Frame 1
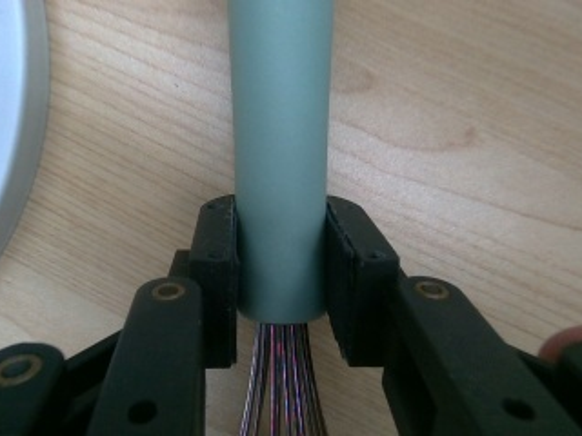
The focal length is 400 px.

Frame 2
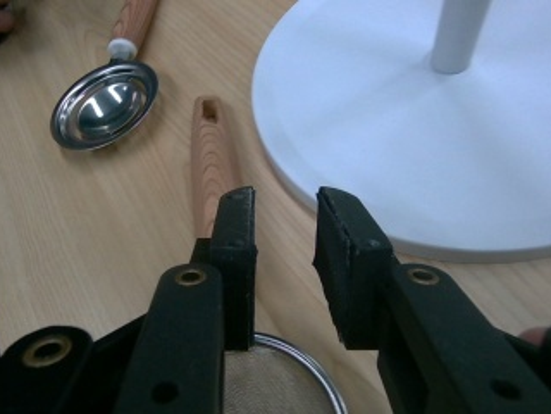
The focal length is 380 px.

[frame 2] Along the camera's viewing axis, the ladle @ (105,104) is 9.1 in out.
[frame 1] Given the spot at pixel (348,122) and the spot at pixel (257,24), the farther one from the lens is the spot at pixel (348,122).
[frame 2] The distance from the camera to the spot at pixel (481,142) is 6.7 in.
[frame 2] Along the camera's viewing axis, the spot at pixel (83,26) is 11.7 in out.
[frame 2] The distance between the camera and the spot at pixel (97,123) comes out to 8.9 in.
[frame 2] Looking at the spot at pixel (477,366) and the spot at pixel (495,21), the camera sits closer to the spot at pixel (477,366).
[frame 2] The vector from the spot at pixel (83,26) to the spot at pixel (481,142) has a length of 11.9 in.
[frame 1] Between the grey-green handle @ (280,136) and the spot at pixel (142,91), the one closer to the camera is the grey-green handle @ (280,136).
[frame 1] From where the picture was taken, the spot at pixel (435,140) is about 4.7 in away.
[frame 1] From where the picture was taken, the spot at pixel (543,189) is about 4.8 in away.
